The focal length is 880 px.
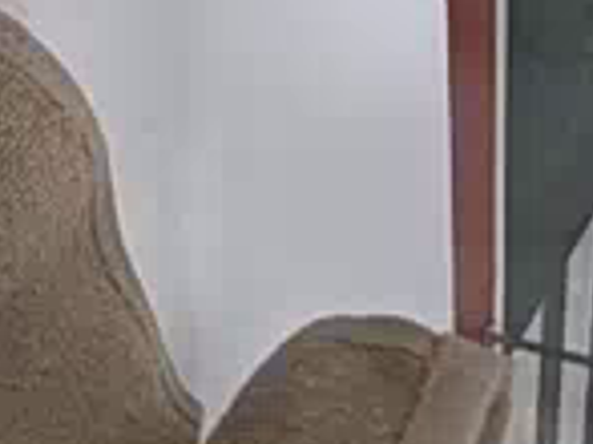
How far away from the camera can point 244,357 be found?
0.370m

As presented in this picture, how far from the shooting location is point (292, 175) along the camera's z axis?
37.5 cm

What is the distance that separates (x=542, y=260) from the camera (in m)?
3.797

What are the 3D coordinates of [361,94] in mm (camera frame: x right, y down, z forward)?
(27, -57, 408)

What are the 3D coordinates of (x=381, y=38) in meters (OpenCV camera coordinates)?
(0.036, -0.084, 0.414)

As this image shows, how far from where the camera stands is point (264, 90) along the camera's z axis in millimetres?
345

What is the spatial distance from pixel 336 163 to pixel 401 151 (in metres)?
0.061

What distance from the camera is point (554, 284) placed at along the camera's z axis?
4019mm

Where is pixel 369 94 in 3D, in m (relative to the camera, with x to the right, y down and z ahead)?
(0.031, -0.058, 0.415)

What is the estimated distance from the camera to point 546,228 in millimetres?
3743

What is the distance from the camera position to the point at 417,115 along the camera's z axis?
1.513 feet

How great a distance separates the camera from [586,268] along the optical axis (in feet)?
14.578

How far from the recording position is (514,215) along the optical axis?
3390 millimetres
